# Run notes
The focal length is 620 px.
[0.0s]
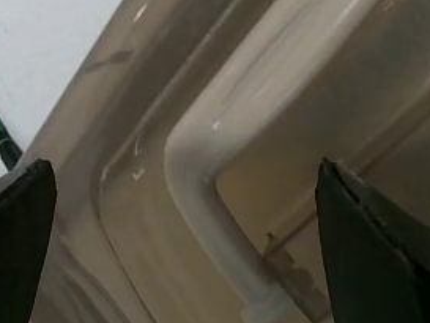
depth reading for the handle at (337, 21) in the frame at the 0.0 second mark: 14 centimeters
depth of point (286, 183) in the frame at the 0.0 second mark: 17 centimeters
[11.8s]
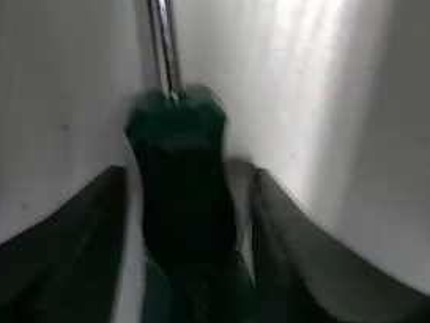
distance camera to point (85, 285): 9 centimeters
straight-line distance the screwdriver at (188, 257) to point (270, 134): 4 centimeters
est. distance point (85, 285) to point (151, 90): 6 centimeters
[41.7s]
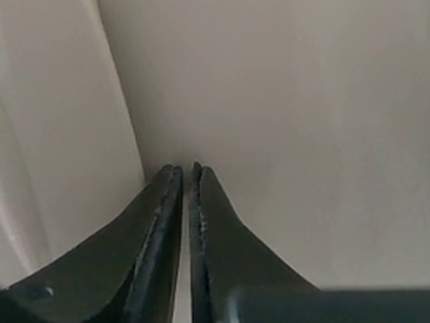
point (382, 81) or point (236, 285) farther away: point (382, 81)
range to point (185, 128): 14 centimeters
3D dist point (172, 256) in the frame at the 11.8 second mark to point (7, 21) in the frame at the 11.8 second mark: 6 centimeters
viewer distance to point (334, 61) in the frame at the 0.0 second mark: 15 centimeters
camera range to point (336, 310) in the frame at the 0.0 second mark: 14 centimeters
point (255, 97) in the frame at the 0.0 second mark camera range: 16 centimeters
